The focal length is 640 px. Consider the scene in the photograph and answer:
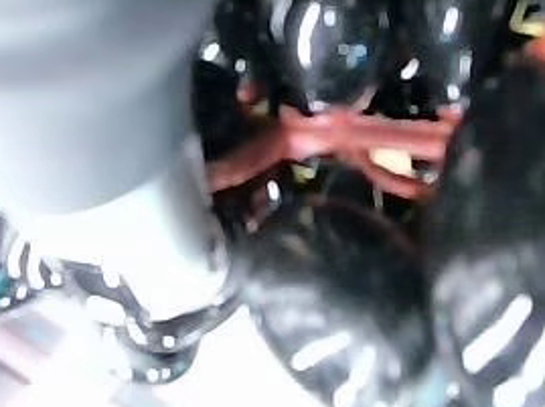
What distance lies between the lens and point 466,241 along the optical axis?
0.205 ft

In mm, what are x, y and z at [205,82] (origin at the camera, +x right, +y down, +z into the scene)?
(-10, -18, 91)

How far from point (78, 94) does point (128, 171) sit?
0.040 feet

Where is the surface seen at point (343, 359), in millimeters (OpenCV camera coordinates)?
(8, 18, 74)

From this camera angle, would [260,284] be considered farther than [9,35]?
Yes

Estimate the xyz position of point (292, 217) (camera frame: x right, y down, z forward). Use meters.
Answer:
(0.002, 0.002, 0.078)

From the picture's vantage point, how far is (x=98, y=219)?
68 mm

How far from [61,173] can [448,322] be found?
0.134 feet

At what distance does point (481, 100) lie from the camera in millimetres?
69

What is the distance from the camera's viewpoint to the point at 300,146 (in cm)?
8.8

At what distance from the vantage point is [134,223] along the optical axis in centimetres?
6.9

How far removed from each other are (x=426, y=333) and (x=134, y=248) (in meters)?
0.034

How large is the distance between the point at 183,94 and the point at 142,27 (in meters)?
0.010

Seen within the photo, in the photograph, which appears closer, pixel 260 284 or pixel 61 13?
pixel 61 13

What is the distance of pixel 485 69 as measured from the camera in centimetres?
7.9

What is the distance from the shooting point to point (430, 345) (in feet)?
0.240

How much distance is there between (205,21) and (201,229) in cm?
2.9

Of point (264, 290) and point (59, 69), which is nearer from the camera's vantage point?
point (59, 69)

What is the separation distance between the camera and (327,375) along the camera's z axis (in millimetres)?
75

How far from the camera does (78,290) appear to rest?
0.082 metres
